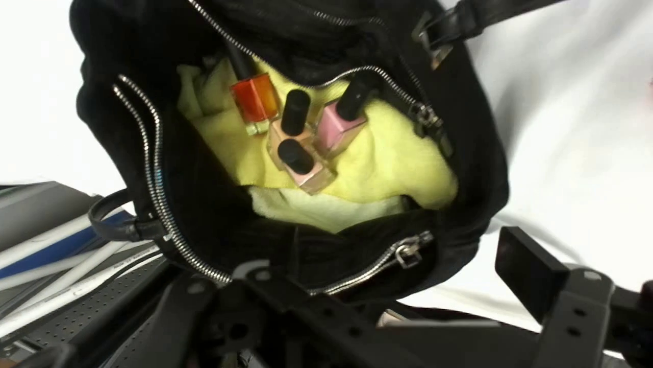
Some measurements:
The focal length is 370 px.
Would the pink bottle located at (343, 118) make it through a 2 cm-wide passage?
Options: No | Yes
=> No
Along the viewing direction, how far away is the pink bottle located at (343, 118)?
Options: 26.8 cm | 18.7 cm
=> 26.8 cm
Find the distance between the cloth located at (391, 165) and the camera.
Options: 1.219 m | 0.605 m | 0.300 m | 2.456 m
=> 0.300 m
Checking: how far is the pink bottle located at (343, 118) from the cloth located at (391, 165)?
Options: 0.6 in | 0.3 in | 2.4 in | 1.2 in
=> 2.4 in
